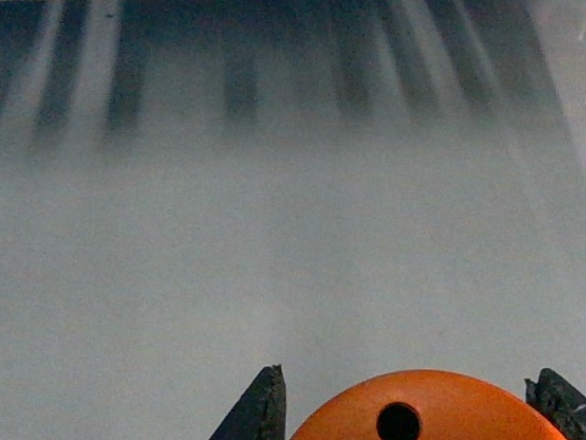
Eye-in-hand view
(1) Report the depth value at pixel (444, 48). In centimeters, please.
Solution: 97
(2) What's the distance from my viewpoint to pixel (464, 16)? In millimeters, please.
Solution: 1022
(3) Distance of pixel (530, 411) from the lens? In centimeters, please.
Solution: 7
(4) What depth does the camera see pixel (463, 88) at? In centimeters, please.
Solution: 91
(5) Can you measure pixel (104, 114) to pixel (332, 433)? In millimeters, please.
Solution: 856
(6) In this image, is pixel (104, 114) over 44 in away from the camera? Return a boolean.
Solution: False
